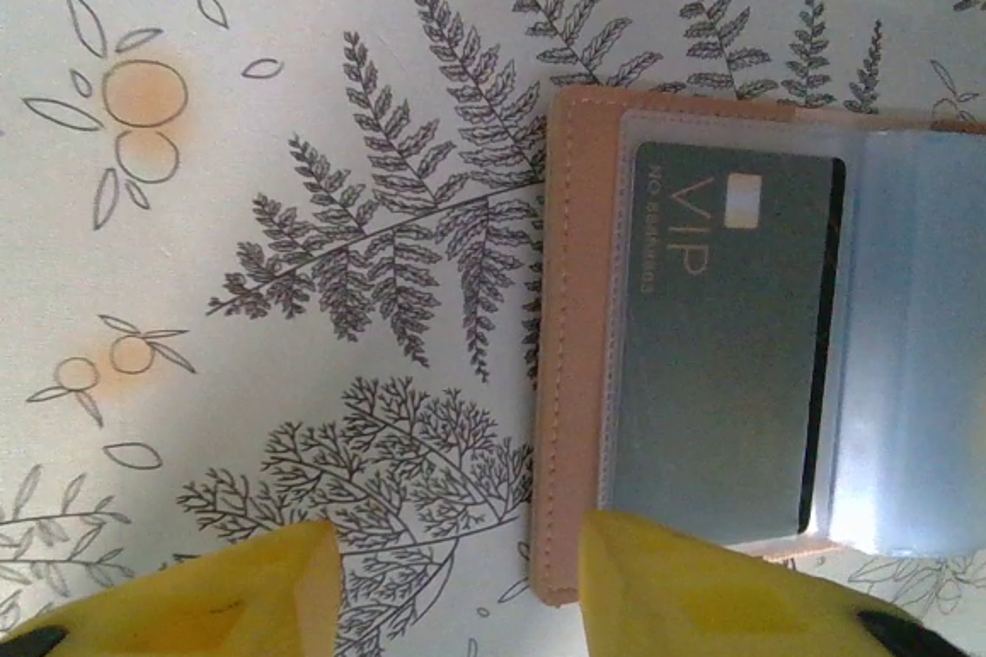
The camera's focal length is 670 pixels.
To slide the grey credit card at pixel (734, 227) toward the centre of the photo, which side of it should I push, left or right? right
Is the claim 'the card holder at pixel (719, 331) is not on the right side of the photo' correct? no
